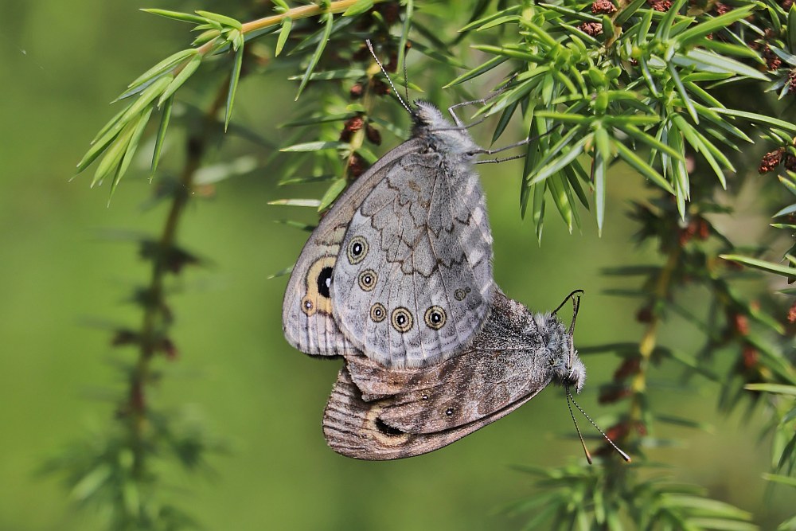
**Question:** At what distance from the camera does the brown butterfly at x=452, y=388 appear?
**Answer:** Depth: 10.0 cm.

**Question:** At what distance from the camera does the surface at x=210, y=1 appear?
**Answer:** Depth: 11.4 cm.

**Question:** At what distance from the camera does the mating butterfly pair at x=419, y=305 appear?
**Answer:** Depth: 10.5 cm.

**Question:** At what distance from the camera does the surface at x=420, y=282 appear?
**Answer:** Depth: 10.5 cm.

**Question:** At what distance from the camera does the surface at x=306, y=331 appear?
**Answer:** Depth: 10.2 cm.

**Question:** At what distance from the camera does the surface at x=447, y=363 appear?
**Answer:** Depth: 10.1 cm.

